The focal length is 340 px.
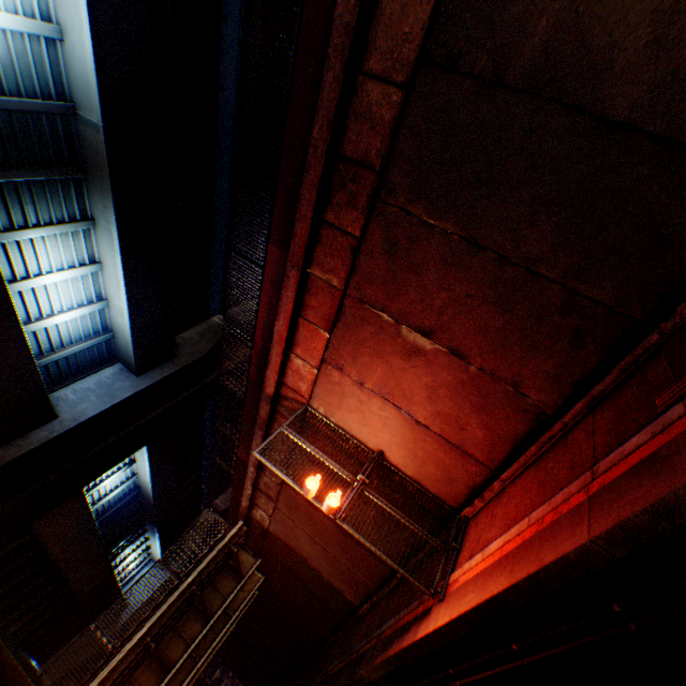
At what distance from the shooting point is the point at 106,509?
2236cm

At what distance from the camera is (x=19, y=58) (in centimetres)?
902

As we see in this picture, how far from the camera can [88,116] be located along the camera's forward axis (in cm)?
1010

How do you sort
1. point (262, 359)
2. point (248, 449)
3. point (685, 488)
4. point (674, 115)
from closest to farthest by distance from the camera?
1. point (685, 488)
2. point (674, 115)
3. point (262, 359)
4. point (248, 449)

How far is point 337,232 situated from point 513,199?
10.4 feet

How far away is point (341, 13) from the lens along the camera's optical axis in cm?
507

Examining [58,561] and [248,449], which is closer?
[248,449]

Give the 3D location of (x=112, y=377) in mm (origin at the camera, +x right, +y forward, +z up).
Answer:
(-10659, 15828, -1608)

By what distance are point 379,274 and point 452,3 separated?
393 cm

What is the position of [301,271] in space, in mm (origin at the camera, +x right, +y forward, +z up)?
(-913, 7590, 1577)

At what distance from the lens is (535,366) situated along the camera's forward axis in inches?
235

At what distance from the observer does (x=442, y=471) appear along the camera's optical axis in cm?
813

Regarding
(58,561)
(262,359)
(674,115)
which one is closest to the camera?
(674,115)

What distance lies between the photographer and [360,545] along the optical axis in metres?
11.4

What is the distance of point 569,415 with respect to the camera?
588 centimetres

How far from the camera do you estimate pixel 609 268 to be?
4.86 meters

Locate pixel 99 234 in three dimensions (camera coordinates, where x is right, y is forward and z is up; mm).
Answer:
(-8959, 12602, 3997)

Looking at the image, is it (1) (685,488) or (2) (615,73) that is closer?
(1) (685,488)

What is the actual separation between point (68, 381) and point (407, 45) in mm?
17485

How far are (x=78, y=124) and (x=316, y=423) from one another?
1164 centimetres

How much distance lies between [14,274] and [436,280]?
13732 millimetres

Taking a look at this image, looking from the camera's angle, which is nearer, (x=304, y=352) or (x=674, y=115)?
(x=674, y=115)

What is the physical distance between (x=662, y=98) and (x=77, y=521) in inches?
1020
